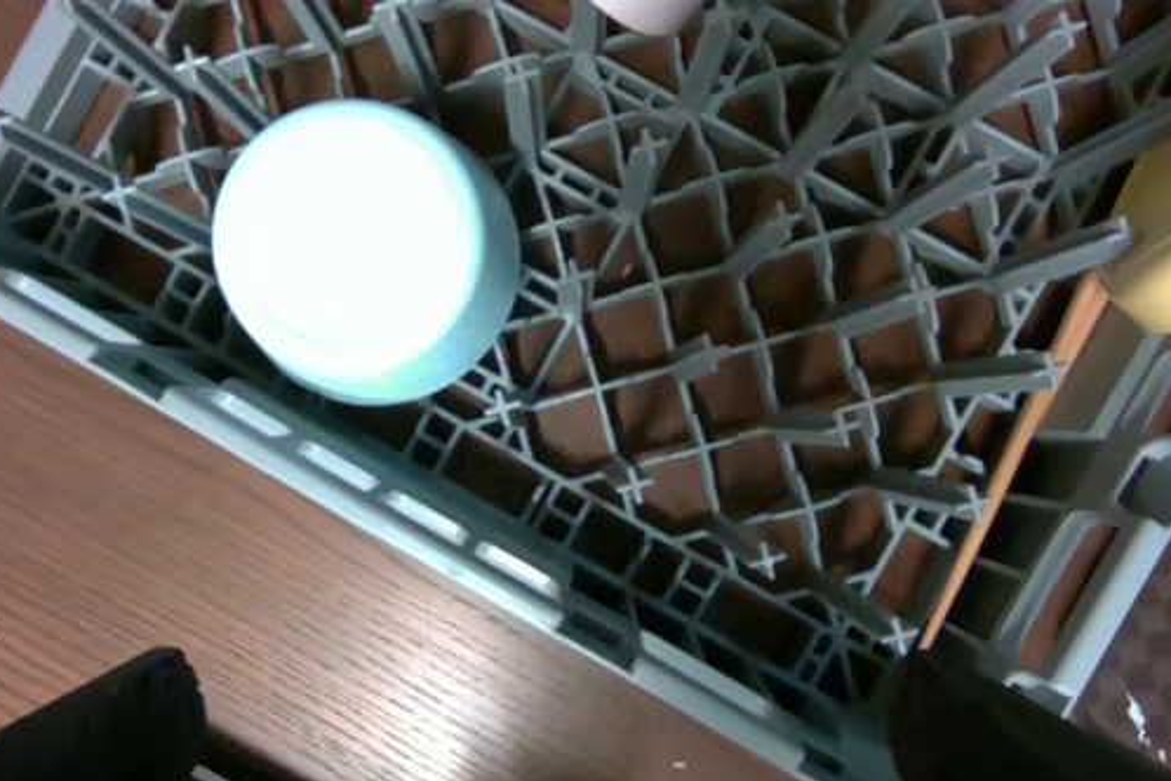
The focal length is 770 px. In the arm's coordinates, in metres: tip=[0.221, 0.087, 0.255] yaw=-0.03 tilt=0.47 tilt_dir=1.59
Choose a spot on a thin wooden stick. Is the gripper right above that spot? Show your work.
Thin wooden stick: pixel (1073, 342)
Spot straight below the gripper: (548, 507)
Error right in the picture ≈ 0.228 m
Error up in the picture ≈ 0.076 m
Picture right, in the arm's axes = (cos(yaw), sin(yaw)) = (cos(-0.03), sin(-0.03)) = (1.000, -0.030)
Picture up, in the arm's axes = (-sin(yaw), cos(yaw)) = (0.030, 1.000)
Move = error right × picture right + error up × picture up = 0.228 × (1.000, -0.030) + 0.076 × (0.030, 1.000) = (0.230, 0.069) m
Target = tip + move = (0.221, 0.087) + (0.230, 0.069) = (0.451, 0.156) m
Length of the move = √(0.230² + 0.069²) = 0.240 m
Lined up (within 0.02 m)? 0.240 ≥ 0.02, so no
